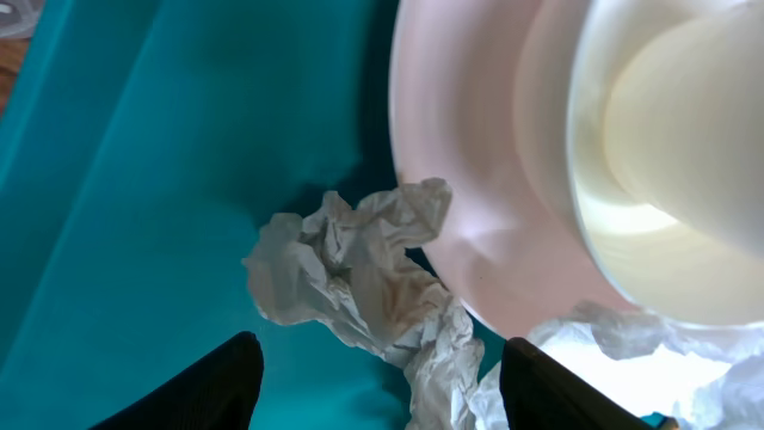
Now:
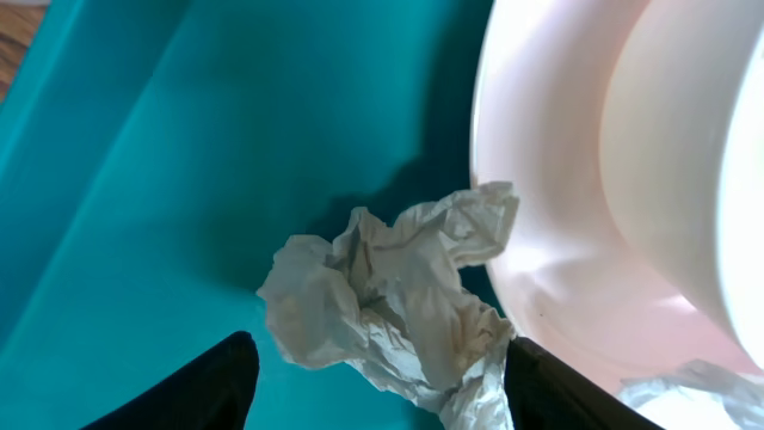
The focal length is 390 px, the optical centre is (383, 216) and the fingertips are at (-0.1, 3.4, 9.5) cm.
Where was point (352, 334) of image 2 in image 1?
[323, 299]
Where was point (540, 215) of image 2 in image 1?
[472, 195]
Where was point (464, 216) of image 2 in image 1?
[410, 206]
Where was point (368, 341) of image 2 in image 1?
[338, 304]
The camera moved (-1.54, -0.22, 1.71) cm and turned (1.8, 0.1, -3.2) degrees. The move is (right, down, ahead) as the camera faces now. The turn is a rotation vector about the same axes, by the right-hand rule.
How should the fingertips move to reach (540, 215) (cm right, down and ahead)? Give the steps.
In image 1: (472, 195)
Lens distortion: small
Corrected for the turn = (472, 195) rotated by (-1.8, -0.1, 3.2) degrees = (472, 212)
Shift in x = 472 − 540 = -68 px
Pixels from centre = 472 − 383 = 89 px
Depth = (focal length × move right − pixels from centre × move ahead) / shift = (390 × (-1.54) − 89 × 1.71) / (-68) = (-600.6 − 152.19) / (-68) = -752.79 / (-68) = 11.1 cm
Right of the camera = (x − centre x) × depth / focal length = (540 − 383) × 11.1 / 390 = 4.5 cm
Down from the camera = (y − centre y) × depth / focal length = (215 − 216) × 11.1 / 390 = 0.0 cm
Offset = (right, down, depth) − fingertips = (4.5, 0.0, 11.1) − (-0.1, 3.4, 9.5) = (4.6, -3.4, 1.6) cm
Between the fingers? no
